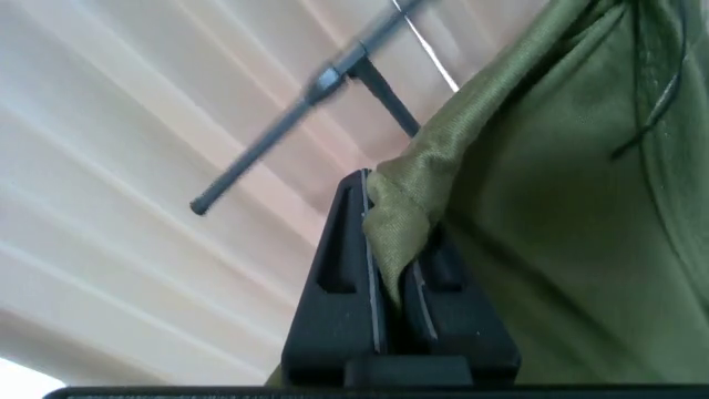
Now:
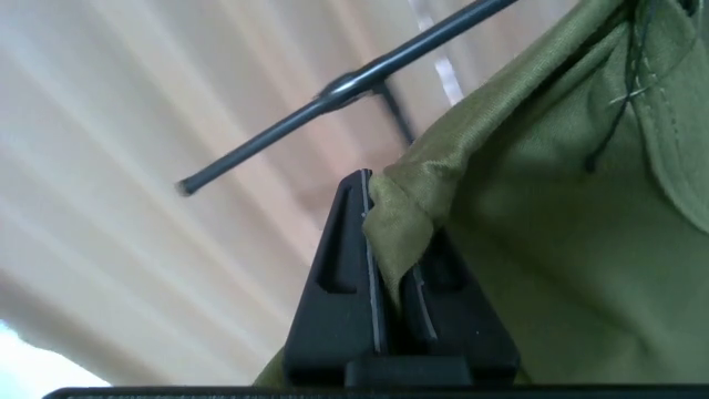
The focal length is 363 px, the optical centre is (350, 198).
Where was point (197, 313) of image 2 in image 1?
[229, 327]
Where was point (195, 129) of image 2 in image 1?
[197, 148]
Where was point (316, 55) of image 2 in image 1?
[299, 56]
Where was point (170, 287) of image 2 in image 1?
[199, 306]
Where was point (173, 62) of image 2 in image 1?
[165, 87]
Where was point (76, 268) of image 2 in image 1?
[109, 301]
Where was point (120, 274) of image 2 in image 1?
[150, 300]
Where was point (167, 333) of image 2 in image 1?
[204, 350]
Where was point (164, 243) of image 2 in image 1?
[186, 263]
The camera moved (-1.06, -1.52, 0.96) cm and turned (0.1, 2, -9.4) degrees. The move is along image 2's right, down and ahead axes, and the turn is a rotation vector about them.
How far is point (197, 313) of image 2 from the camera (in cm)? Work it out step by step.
Match in image 1: (229, 327)
Lens distortion: small
Corrected for the turn = (229, 327) rotated by (-0.1, -2, 9.4) degrees = (195, 307)
Shift in y = 307 - 313 = -6 px, too small to triangulate
Depth ≈ 100.9 cm
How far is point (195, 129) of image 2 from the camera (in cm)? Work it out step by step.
Match in image 1: (197, 148)
Lens distortion: small
Corrected for the turn = (197, 148) rotated by (-0.1, -2, 9.4) degrees = (192, 122)
Shift in y = 122 - 129 = -7 px, too small to triangulate
Depth ≈ 71.9 cm
